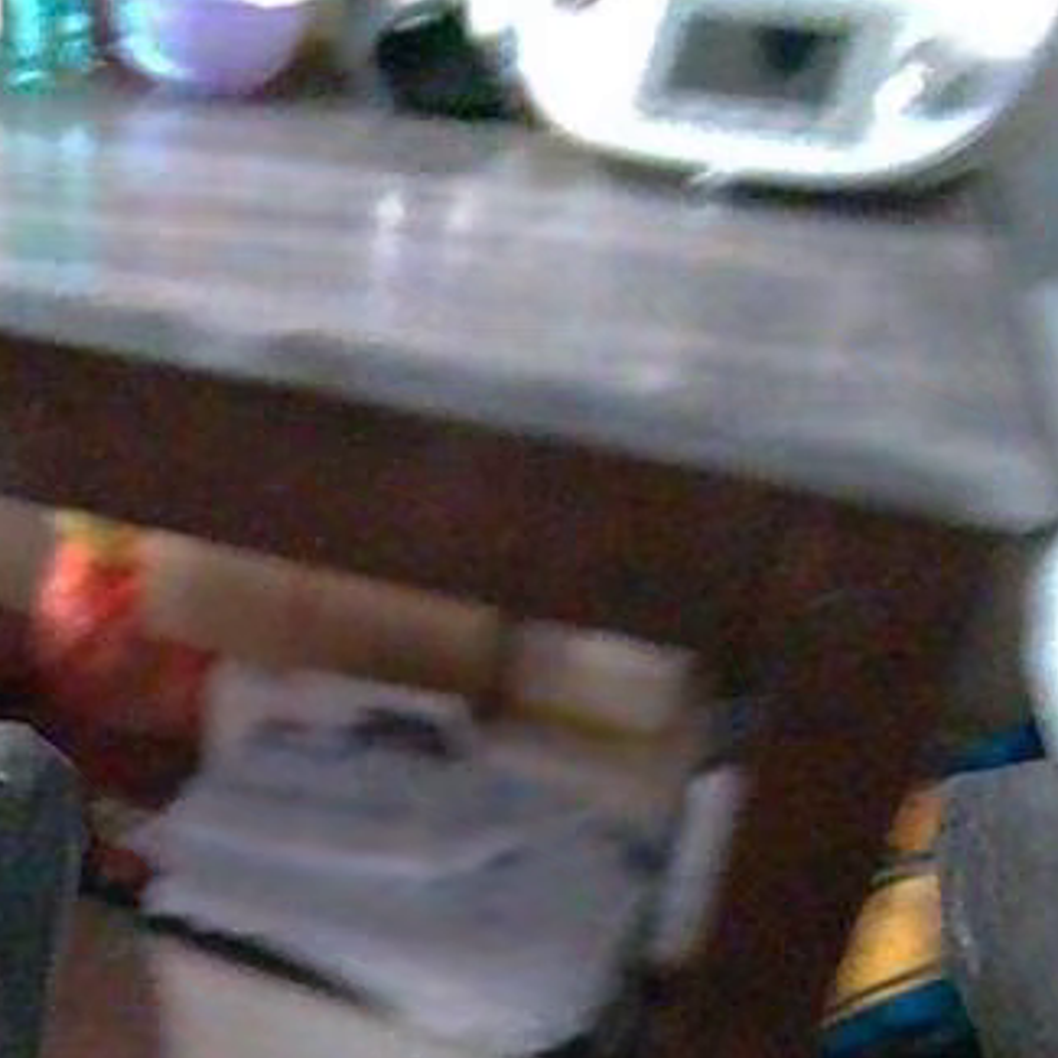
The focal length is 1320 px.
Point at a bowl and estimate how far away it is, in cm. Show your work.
Position in the image: (219, 43)
Edge pixels: (119, 36), (302, 44)
Apparent size = sqrt((302 - 119)**2 + (44 - 36)**2) = 183 px
True size ~ 12.1 cm
Depth = focal length * true size / apparent size = 1320 * 12.1 / 183 = 87.3 cm
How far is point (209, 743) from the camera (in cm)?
109.4
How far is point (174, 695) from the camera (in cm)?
114.8
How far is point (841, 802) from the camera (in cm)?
44.0
